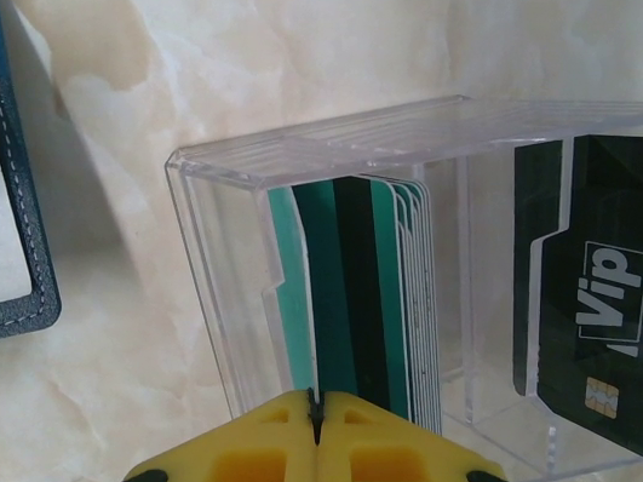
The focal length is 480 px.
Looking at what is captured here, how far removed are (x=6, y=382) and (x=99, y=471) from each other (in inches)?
1.74

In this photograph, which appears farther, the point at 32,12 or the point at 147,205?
the point at 147,205

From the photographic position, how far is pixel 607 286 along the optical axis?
123 millimetres

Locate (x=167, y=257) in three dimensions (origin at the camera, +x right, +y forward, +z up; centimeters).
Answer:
(-4.6, 14.1, -0.5)

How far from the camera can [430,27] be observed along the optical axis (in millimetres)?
143

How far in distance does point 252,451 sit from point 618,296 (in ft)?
0.333

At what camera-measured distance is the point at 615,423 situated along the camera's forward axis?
13.6 cm

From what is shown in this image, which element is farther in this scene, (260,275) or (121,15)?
(260,275)

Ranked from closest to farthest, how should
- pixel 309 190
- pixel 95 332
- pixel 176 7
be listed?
1. pixel 309 190
2. pixel 176 7
3. pixel 95 332

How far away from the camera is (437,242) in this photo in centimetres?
16.8

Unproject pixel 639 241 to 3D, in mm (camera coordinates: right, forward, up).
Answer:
(75, 112, 0)

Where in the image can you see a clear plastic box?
(328, 149)

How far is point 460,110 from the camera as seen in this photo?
143mm

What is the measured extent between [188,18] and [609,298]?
5.17 inches

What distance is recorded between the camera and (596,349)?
132 mm

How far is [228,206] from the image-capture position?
0.140 m

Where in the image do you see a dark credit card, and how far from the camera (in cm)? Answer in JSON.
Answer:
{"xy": [613, 307], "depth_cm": 12.3}

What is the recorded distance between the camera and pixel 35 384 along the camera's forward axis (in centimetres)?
14.1

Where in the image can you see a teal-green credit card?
(298, 294)
